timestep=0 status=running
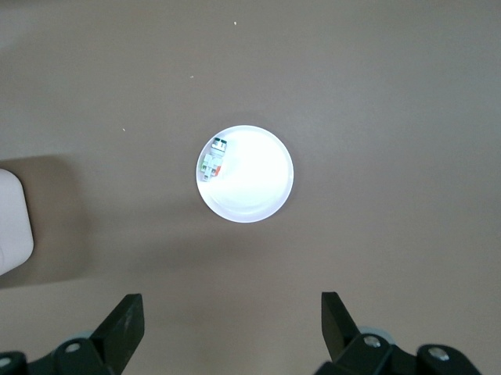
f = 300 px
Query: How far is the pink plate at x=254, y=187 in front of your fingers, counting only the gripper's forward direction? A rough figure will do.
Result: 43 centimeters
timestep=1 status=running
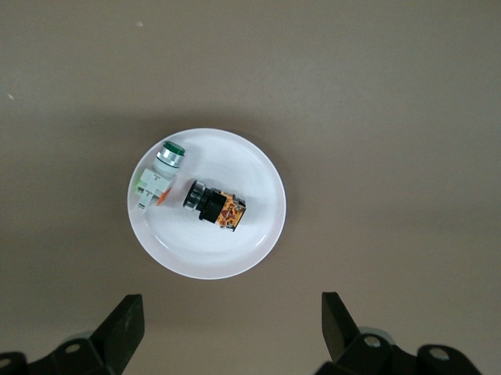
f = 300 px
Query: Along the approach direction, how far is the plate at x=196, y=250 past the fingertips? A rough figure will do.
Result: 22 centimeters
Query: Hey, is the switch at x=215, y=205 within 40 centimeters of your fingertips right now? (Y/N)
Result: Y
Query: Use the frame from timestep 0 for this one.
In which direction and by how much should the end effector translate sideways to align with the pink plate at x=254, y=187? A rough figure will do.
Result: right 2 centimeters
